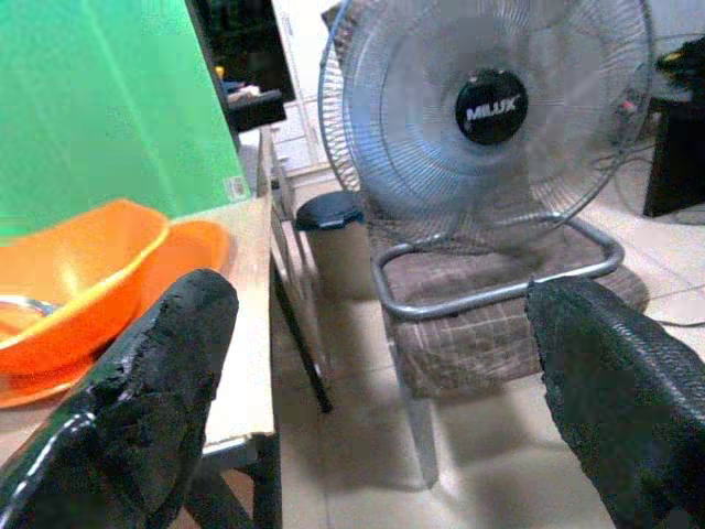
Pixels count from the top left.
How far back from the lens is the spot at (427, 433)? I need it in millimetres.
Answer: 794 millimetres.
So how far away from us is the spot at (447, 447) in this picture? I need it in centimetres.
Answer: 93.1 centimetres.
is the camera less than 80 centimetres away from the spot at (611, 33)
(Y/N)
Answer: Y.
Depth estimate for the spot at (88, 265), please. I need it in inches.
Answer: 14.2 inches.
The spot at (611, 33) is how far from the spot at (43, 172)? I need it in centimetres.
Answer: 65.7 centimetres.
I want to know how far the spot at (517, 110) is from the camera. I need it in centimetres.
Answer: 56.6 centimetres.
